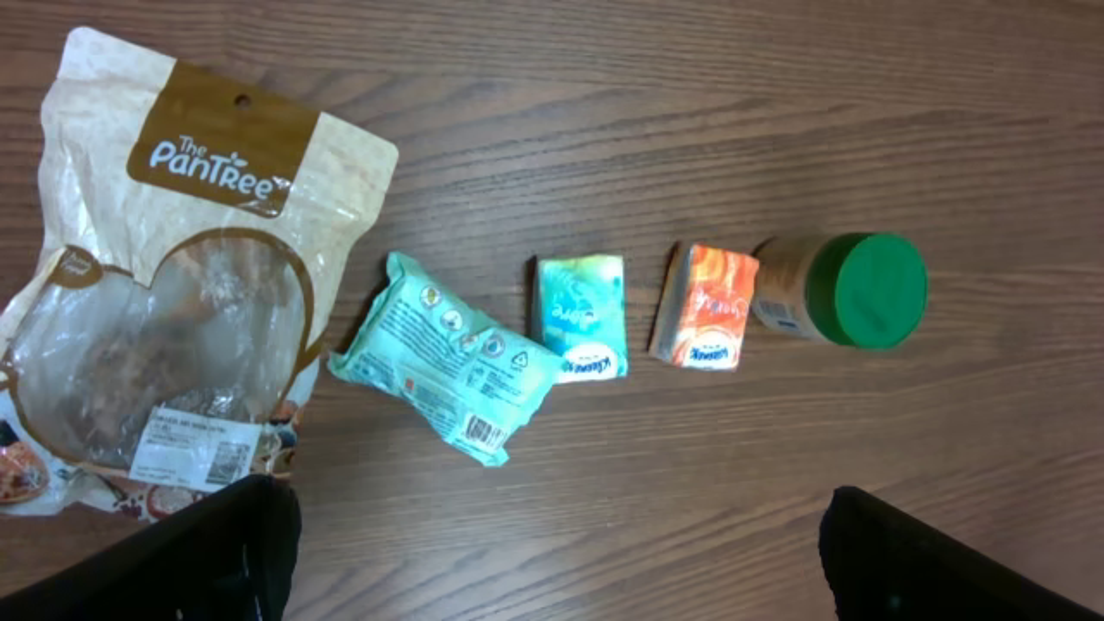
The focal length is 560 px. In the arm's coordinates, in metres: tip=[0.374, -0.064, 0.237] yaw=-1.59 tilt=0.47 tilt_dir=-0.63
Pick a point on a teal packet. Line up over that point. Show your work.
Teal packet: pixel (435, 352)
Spot straight below the gripper: (438, 342)
Offset right in the picture ≈ -0.002 m
Offset up in the picture ≈ -0.006 m
Picture right, in the arm's axes = (cos(yaw), sin(yaw)) = (cos(-1.59), sin(-1.59)) = (-0.019, -1.000)
Picture up, in the arm's axes = (-sin(yaw), cos(yaw)) = (1.000, -0.019)
Move = offset right · picture right + offset up · picture up = -0.002 · (-0.019, -1.000) + (-0.006) · (1.000, -0.019) = (-0.006, 0.002) m
New position = tip + move = (0.374, -0.064) + (-0.006, 0.002) = (0.368, -0.062) m
Distance to move = √((-0.006)² + 0.002²) = 0.006 m
Lined up already (within 0.02 m)? 0.006 < 0.02, so yes
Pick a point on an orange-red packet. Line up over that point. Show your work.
Orange-red packet: pixel (711, 275)
Spot straight below the gripper: (438, 342)
Offset right in the picture ≈ 0.162 m
Offset up in the picture ≈ 0.038 m
Picture right, in the arm's axes = (cos(yaw), sin(yaw)) = (cos(-1.59), sin(-1.59)) = (-0.019, -1.000)
Picture up, in the arm's axes = (-sin(yaw), cos(yaw)) = (1.000, -0.019)
Move = offset right · picture right + offset up · picture up = 0.162 · (-0.019, -1.000) + 0.038 · (1.000, -0.019) = (0.035, -0.163) m
New position = tip + move = (0.374, -0.064) + (0.035, -0.163) = (0.409, -0.227) m
Distance to move = √(0.035² + (-0.163)²) = 0.167 m
Lined up already (within 0.02 m)? 0.167 ≥ 0.02, so no
